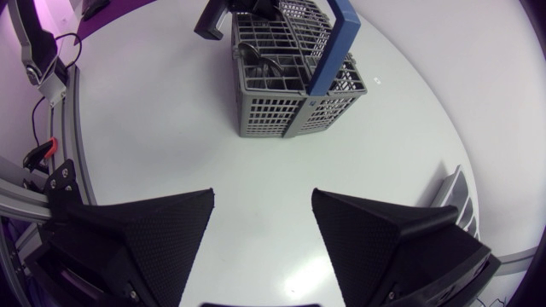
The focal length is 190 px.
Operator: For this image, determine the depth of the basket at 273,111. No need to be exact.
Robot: 218mm
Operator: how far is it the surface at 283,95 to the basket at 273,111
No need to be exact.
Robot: 35mm
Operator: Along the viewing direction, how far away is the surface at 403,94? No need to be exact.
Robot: 400mm
